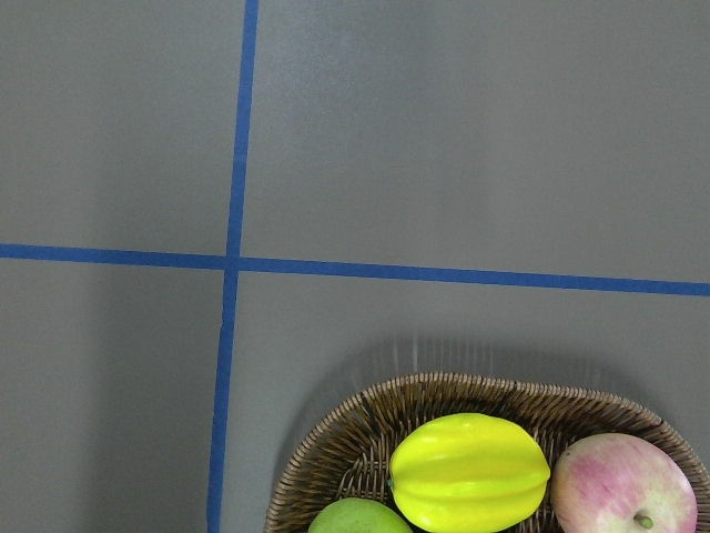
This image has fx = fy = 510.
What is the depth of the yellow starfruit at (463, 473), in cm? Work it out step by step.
True size ~ 10.0 cm
Edges: (391, 473), (549, 473)
Apparent size = 549 - 391 = 158 px
Depth = focal length * true size / apparent size = 510 * 10.0 / 158 = 32.3 cm
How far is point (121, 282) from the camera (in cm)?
37.0
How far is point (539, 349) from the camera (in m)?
0.39
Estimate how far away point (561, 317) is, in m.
0.39
